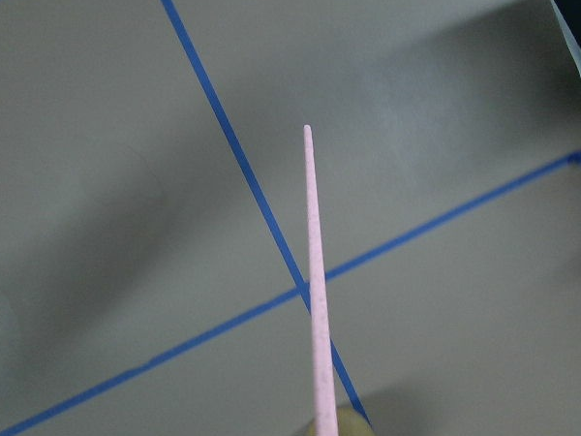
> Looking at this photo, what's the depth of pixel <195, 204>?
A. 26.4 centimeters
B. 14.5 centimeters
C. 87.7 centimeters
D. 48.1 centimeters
D
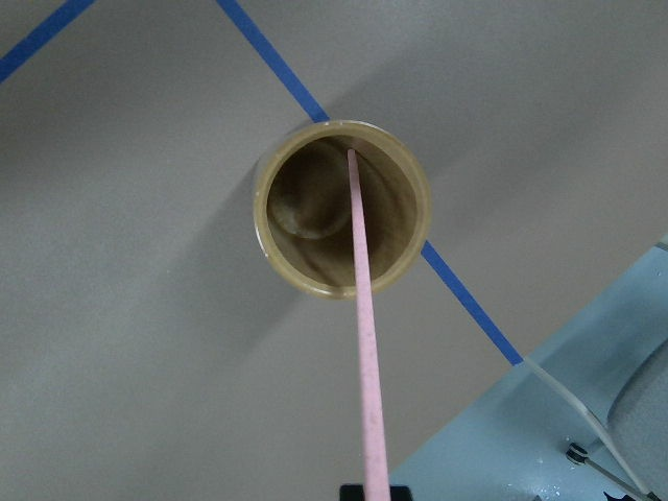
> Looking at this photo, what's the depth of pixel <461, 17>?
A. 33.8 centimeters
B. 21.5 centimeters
A
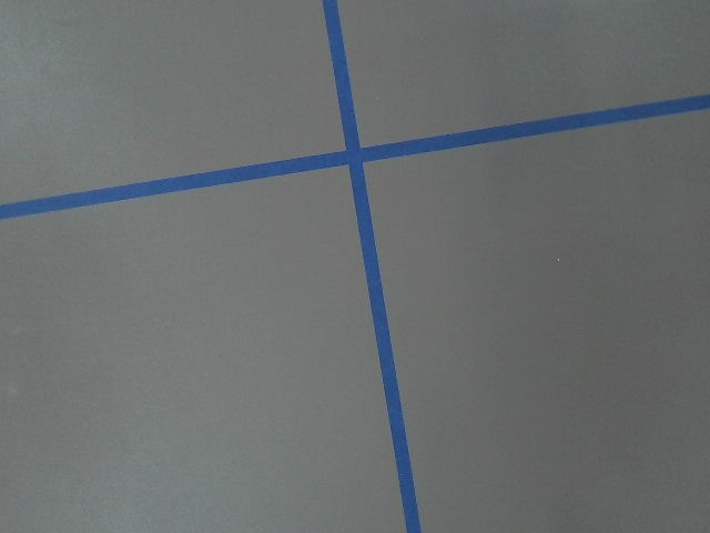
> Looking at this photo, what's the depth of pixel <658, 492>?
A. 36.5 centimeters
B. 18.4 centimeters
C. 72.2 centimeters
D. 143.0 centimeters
A
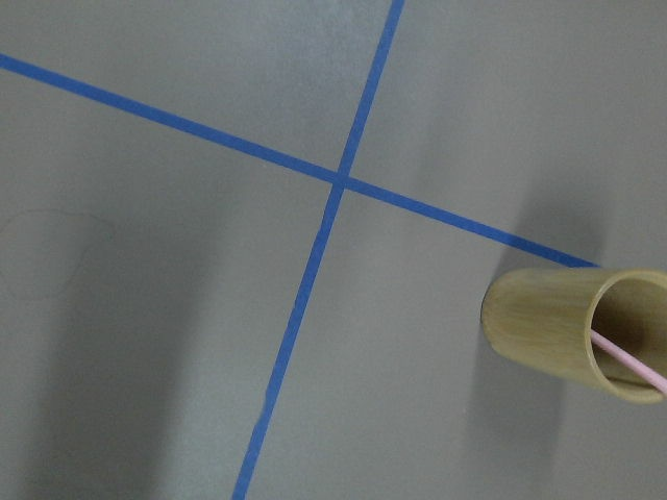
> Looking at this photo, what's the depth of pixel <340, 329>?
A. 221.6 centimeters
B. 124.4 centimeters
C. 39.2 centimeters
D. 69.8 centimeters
C
